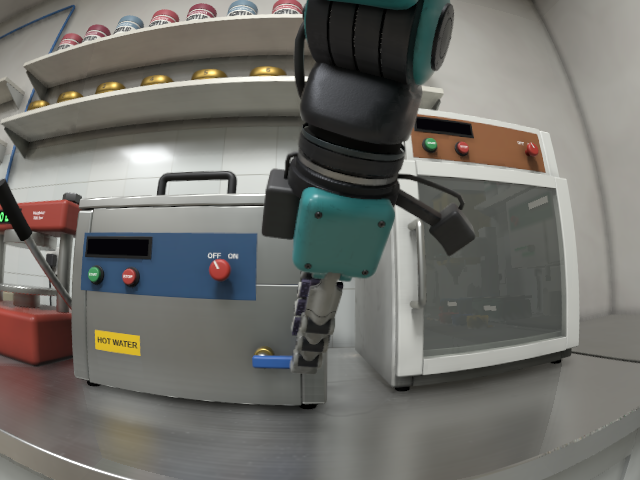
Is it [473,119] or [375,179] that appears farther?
[473,119]

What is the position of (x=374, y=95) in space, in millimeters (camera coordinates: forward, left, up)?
(146, -27, 71)

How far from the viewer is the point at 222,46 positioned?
0.846 meters

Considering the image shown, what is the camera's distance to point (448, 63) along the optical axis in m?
0.952

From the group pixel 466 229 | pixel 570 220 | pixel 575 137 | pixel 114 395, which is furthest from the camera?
pixel 575 137

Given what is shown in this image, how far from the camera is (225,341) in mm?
340

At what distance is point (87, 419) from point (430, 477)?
0.320 meters

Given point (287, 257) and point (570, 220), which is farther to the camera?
point (570, 220)

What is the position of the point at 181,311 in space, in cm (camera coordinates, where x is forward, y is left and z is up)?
(34.2, 16.0, -8.2)

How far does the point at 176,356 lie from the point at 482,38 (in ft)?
4.612

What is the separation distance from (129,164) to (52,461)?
860 mm

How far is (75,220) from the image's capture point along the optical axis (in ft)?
1.513

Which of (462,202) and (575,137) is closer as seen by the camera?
(462,202)

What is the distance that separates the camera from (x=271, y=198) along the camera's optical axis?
0.187m

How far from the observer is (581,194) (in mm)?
910

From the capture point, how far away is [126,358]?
32.7 cm

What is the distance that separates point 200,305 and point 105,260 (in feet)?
0.468

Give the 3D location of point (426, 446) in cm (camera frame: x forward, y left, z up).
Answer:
(23.3, -9.4, -18.2)

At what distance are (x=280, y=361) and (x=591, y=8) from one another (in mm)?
1651

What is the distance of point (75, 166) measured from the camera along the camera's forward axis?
812mm

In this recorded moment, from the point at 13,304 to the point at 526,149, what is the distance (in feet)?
3.215

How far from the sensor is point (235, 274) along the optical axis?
0.352 meters

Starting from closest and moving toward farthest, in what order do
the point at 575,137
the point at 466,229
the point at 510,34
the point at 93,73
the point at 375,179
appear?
1. the point at 375,179
2. the point at 466,229
3. the point at 93,73
4. the point at 575,137
5. the point at 510,34
